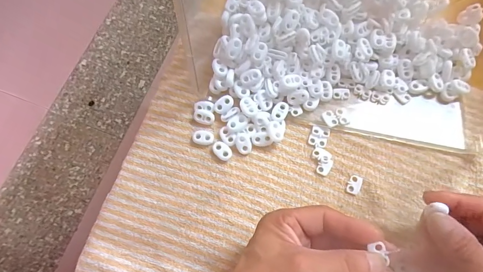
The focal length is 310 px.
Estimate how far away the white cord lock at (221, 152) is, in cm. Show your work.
Opposite edges: (213, 143), (230, 158)
Actual size ≈ 2.3 cm
Size in pixels = √((230 − 213)² + (158 − 143)²) = 23 px
Distance = focal length × actual size / size in pixels = 310 × 2.3 / 23 = 31.0 cm
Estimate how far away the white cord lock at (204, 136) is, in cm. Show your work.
Opposite edges: (191, 137), (214, 137)
Actual size ≈ 2.4 cm
Size in pixels = 214 − 191 = 23 px
Distance = focal length × actual size / size in pixels = 310 × 2.4 / 23 = 32.3 cm
